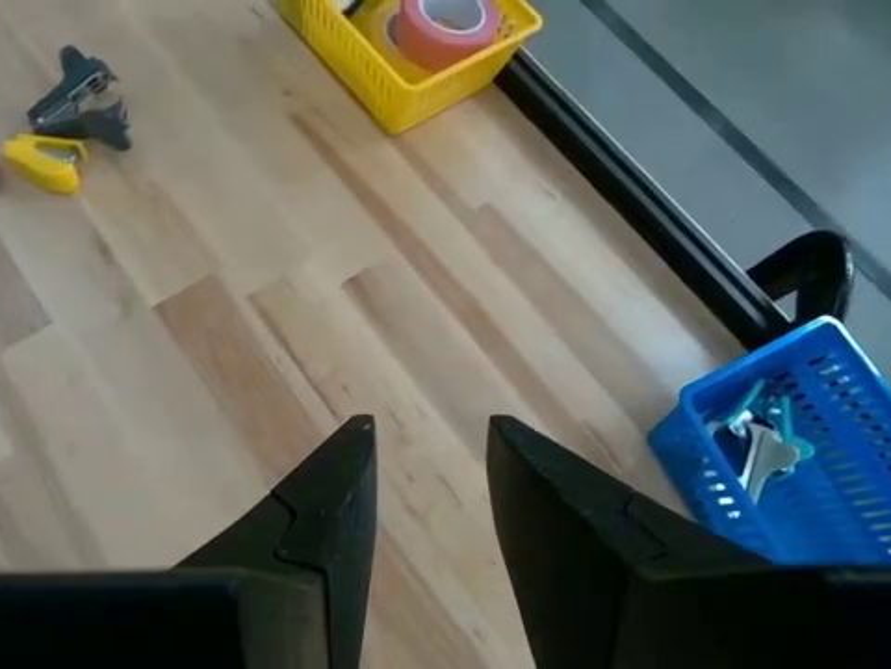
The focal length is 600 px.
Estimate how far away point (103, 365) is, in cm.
30.0
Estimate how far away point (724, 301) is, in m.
0.366
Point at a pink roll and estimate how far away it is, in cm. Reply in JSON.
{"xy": [448, 28], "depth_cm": 36.2}
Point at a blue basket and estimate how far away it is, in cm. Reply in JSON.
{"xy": [867, 504], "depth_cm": 32.4}
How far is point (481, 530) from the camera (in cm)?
29.9
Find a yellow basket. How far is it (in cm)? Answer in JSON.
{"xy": [401, 103], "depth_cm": 34.3}
